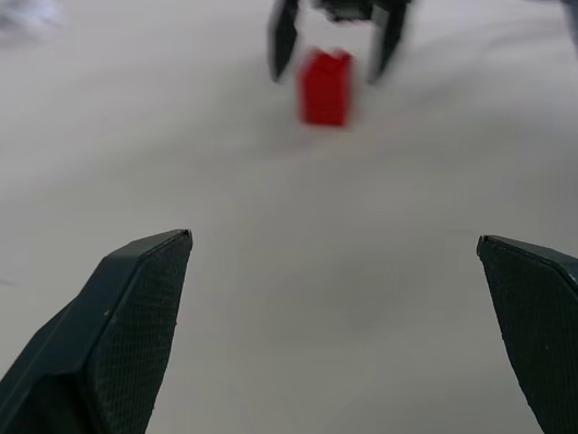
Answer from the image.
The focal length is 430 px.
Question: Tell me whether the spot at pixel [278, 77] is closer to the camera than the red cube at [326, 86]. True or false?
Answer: False.

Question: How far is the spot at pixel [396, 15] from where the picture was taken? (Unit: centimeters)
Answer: About 29 centimeters.

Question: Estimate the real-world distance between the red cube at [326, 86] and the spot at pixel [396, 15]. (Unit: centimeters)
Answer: About 7 centimeters.

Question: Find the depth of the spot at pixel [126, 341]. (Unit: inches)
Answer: About 3 inches.

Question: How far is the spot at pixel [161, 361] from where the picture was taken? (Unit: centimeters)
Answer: About 8 centimeters.

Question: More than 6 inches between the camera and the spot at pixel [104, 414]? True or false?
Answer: False.

